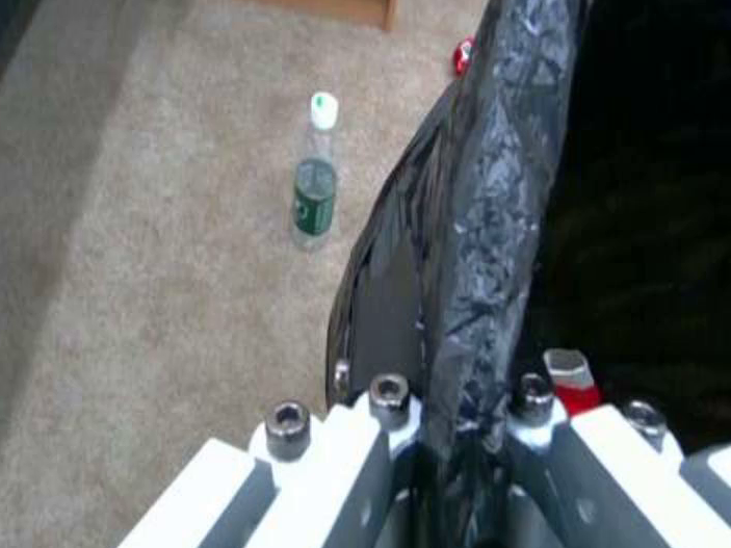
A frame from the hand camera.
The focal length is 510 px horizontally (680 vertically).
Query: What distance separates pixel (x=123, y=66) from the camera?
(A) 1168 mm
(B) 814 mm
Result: B
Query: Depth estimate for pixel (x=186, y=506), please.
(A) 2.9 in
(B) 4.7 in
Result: A
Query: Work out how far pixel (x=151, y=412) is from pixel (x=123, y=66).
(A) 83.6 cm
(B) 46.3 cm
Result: B
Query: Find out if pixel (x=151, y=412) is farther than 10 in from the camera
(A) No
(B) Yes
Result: B
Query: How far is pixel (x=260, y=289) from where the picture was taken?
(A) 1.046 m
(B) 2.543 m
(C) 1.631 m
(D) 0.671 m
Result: D
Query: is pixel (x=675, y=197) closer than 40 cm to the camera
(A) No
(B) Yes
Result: B
